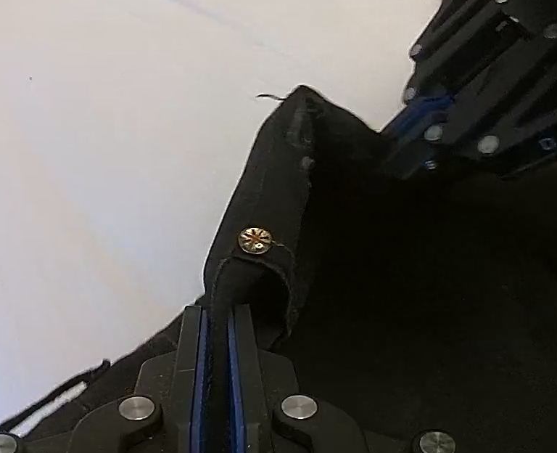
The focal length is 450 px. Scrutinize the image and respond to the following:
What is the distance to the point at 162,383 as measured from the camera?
89mm

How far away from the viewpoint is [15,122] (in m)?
0.330

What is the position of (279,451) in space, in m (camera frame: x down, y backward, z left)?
(0.040, -0.073, -0.001)

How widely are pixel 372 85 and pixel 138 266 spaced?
237 mm

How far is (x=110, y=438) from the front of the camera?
0.222 feet

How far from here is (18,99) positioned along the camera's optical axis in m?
0.346

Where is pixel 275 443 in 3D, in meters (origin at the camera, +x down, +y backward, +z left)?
(0.039, -0.075, 0.000)

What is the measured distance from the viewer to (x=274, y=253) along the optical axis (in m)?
0.133

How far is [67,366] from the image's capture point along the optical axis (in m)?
0.211

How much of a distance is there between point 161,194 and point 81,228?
0.186 ft

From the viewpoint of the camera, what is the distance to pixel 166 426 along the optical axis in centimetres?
7.6

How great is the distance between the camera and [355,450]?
0.069 metres

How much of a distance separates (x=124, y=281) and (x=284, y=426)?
192mm

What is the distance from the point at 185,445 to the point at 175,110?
29.5cm

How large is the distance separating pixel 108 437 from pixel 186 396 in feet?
0.066

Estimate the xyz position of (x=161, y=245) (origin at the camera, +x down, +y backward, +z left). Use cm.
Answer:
(1.2, -26.1, 6.9)

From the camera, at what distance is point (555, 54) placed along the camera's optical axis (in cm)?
13.6
